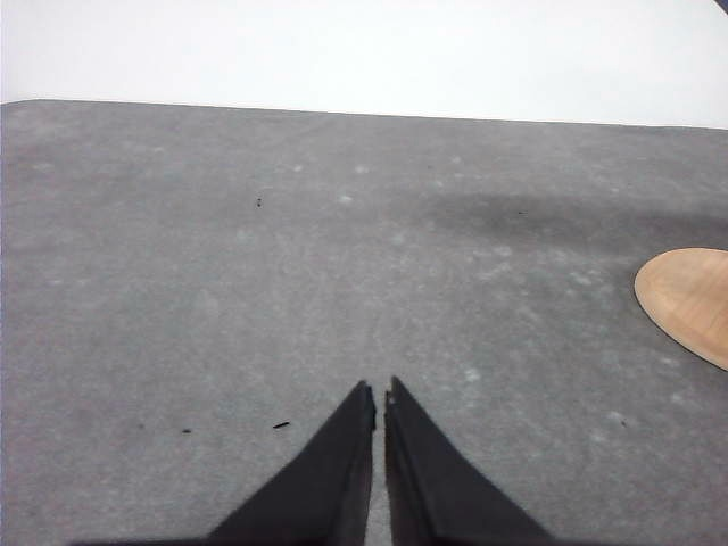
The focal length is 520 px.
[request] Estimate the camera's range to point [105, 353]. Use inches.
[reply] 11.4 inches
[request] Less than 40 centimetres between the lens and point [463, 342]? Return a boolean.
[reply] True
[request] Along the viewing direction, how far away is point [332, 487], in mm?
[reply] 81 millimetres
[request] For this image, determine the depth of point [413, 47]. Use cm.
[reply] 66.0 centimetres
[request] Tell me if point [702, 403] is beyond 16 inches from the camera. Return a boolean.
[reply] False
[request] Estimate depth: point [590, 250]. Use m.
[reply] 0.423 metres
